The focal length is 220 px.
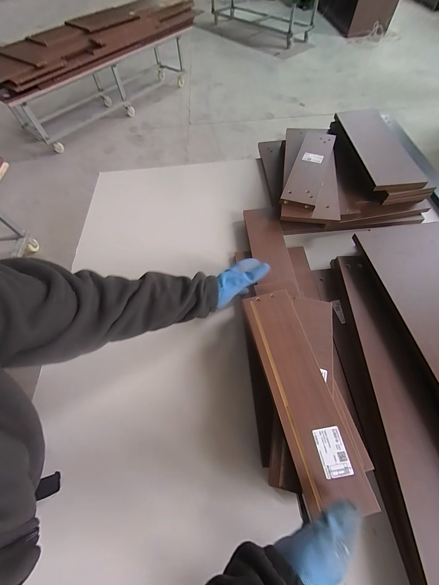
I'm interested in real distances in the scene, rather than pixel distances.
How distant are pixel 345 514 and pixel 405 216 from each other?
2.521ft

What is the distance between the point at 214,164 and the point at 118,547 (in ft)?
3.536

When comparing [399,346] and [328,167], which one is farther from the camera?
[328,167]

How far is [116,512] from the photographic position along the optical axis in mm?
409

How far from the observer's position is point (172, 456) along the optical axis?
1.493ft

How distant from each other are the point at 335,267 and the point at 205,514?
612 millimetres

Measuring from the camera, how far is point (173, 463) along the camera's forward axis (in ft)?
1.472

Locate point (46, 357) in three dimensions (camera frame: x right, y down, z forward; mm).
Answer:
(-226, 85, 288)

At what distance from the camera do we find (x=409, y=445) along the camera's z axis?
1.371 ft

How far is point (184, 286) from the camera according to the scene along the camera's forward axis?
0.396 meters

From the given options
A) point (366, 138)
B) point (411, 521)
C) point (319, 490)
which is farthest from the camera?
point (366, 138)

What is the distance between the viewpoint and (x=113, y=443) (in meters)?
0.460

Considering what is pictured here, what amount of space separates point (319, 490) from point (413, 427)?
0.256 m

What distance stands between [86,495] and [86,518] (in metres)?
0.033

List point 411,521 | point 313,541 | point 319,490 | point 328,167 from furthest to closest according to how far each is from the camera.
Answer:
1. point 328,167
2. point 411,521
3. point 319,490
4. point 313,541

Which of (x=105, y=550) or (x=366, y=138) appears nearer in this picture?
(x=105, y=550)

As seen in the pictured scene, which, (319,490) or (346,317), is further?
(346,317)

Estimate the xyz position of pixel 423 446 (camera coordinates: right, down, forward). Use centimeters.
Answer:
(37.5, 28.3, 40.7)

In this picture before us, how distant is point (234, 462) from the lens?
1.456 feet

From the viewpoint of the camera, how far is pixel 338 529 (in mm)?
264

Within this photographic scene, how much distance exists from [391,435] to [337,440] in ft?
0.657

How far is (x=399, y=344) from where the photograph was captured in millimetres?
459

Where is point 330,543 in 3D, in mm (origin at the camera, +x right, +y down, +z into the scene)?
(128, 287, 254)
